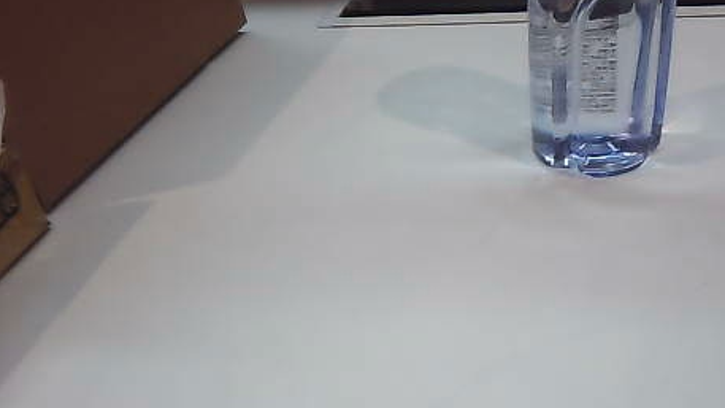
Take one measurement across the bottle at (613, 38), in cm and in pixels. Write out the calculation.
Actual size ≈ 6.0 cm
Edge pixels: (529, 38), (670, 38)
Apparent size = 670 - 529 = 141 px
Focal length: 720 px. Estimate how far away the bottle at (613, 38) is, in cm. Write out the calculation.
Distance from the camera = focal length * actual size / apparent size = 720 * 6.0 / 141 = 30.6 cm
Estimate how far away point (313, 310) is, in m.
0.29
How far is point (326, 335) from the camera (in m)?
0.28
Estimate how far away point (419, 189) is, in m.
0.35
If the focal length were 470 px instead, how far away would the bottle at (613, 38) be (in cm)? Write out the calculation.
Distance from the camera = focal length * actual size / apparent size = 470 * 6.0 / 141 = 20.0 cm
